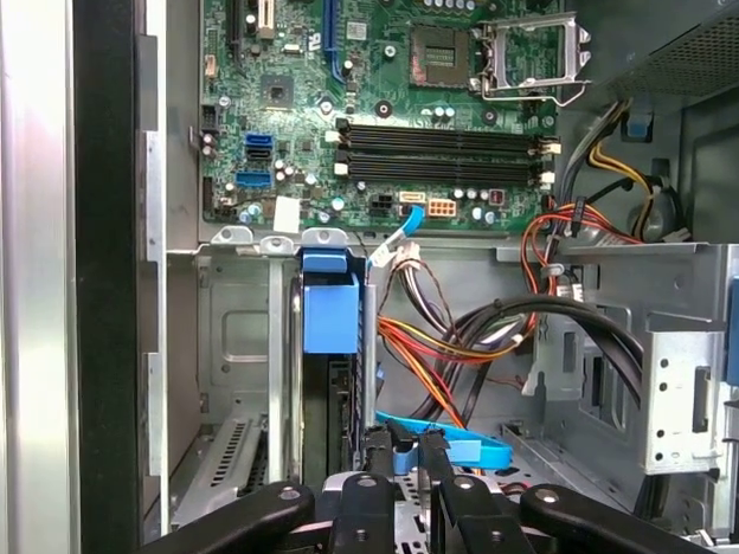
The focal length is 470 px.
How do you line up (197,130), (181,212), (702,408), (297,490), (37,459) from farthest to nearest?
(197,130) > (181,212) > (702,408) > (37,459) > (297,490)

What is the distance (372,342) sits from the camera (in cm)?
19.3

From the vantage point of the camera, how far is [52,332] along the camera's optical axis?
15.2 cm

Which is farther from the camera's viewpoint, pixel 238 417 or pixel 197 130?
pixel 238 417

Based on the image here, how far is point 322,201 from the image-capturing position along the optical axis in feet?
1.048

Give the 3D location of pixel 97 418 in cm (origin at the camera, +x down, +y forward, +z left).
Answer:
(4.8, 15.6, 9.2)

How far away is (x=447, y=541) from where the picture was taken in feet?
0.308

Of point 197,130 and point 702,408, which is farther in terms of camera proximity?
point 197,130

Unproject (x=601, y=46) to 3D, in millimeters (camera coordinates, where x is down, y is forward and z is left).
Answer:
(-148, 301, -149)

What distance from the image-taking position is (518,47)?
13.09 inches

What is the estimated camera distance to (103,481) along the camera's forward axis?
0.515 ft

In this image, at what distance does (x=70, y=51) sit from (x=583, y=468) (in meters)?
0.335

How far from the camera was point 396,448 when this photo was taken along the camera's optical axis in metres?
0.153

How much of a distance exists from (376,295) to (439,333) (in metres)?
0.153

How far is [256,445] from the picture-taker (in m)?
0.275

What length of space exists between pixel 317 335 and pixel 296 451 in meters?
0.049

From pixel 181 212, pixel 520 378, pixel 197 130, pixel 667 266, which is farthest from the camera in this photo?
pixel 520 378

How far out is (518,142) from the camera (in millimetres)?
331

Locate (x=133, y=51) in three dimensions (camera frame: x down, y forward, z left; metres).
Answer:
(-0.074, 0.154, 0.078)

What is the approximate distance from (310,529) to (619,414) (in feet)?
0.780

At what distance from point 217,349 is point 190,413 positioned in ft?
0.171

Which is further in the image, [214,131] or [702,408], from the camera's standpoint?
[214,131]

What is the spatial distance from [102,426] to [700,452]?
23.8cm
